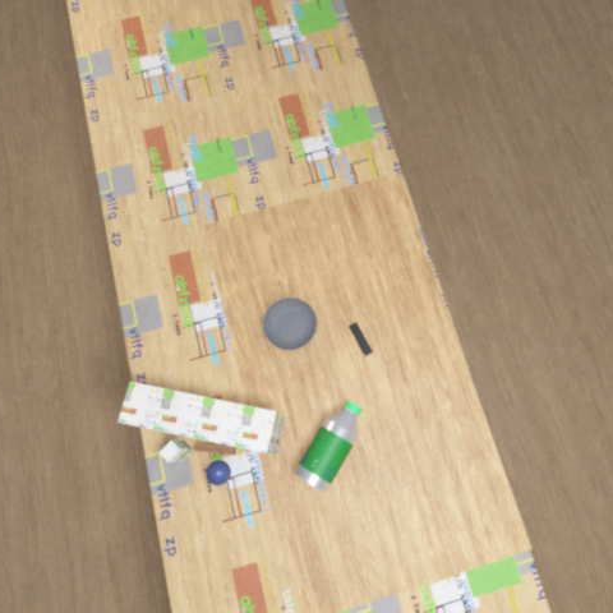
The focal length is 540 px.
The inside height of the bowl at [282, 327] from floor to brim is 2.1 cm.
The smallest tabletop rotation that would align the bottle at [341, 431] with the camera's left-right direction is 58°.
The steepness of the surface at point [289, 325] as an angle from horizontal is 0°.
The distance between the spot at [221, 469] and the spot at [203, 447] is 5.4 cm.
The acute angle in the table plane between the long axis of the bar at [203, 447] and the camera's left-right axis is 7°.
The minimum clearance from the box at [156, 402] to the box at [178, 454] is 1.0 cm.
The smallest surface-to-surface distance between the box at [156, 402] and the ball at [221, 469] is 2.8 cm.
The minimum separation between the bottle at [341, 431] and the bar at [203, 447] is 10.6 cm.
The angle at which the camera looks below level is 74°.
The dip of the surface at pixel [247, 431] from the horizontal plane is 0°.
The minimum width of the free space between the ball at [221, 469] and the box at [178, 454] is 4.1 cm.
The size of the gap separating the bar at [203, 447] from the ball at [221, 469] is 1.0 cm.
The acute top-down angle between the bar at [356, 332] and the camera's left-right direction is 63°.
